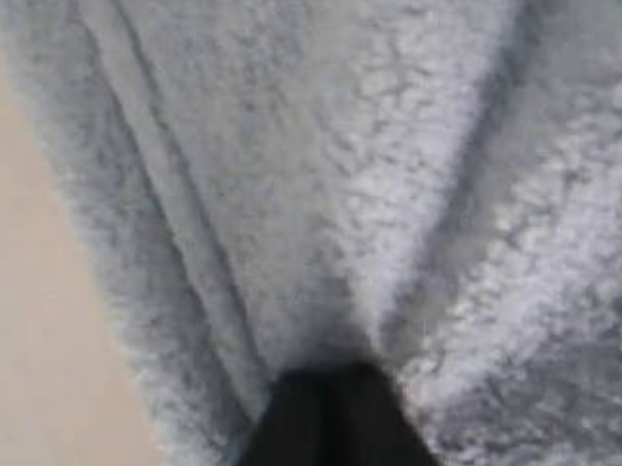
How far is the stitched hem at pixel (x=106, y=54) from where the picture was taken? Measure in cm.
Approx. 13 cm.
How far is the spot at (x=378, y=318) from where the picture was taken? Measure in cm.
Approx. 11 cm.
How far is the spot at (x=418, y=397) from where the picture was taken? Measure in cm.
Approx. 11 cm.
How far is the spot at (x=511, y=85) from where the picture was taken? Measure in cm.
Approx. 10 cm.
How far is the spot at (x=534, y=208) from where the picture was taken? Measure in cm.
Approx. 10 cm.
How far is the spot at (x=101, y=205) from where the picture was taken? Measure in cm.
Approx. 14 cm.
